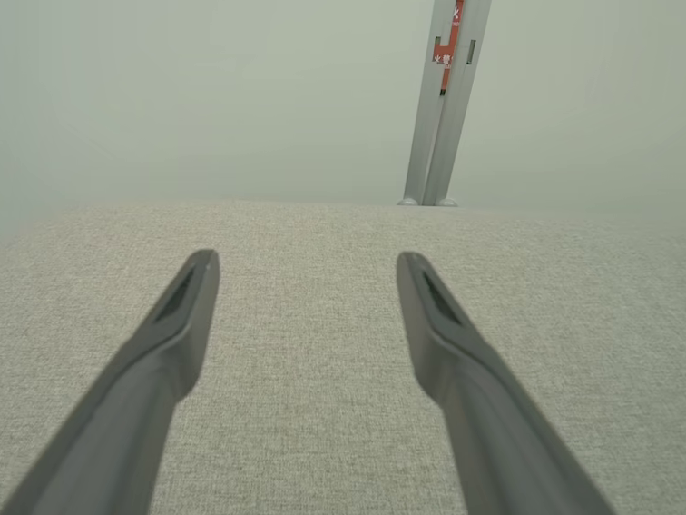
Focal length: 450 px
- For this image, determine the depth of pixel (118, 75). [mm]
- approximately 629 mm
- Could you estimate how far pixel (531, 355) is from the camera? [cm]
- approximately 28.4 cm
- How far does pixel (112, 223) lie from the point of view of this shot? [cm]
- approximately 39.4 cm
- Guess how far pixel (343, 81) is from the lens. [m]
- approximately 0.671 m
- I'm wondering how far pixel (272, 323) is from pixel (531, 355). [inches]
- approximately 6.3 in
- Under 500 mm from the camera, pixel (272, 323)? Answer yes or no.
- yes
